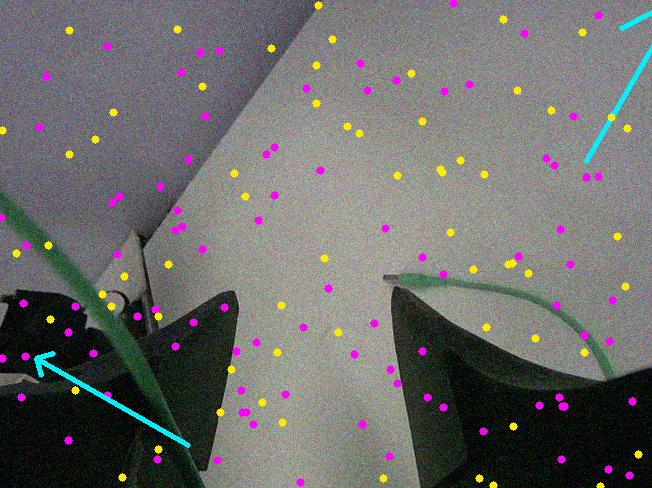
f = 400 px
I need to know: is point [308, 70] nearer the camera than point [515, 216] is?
No
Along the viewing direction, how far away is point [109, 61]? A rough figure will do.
Around 23 inches
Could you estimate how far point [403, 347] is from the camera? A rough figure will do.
Around 5 inches
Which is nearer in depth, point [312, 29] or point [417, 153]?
Point [417, 153]
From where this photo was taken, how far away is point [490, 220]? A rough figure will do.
Around 10 inches
